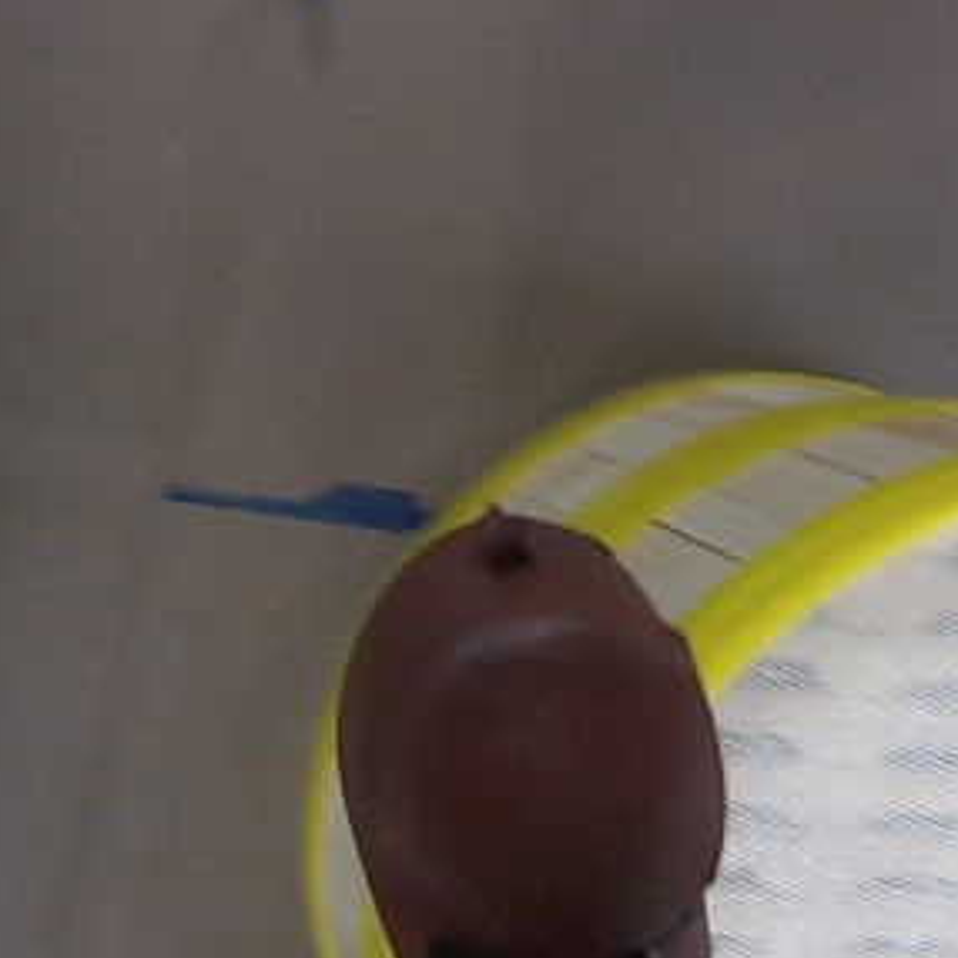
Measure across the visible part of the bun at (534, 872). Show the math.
Actual span ≈ 3.1 cm
Edges: (390, 930), (723, 797)
Span in pixels = √((723 − 390)² + (930 − 797)²) = 359 px
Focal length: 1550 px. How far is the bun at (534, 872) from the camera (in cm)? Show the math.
Depth = focal length × actual span / span in pixels = 1550 × 3.1 / 359 = 13.4 cm
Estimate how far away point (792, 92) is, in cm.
38.6
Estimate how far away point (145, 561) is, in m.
0.35
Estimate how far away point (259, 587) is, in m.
0.36
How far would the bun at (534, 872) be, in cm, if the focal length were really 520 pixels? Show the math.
Depth = focal length × actual span / span in pixels = 520 × 3.1 / 359 = 4.5 cm
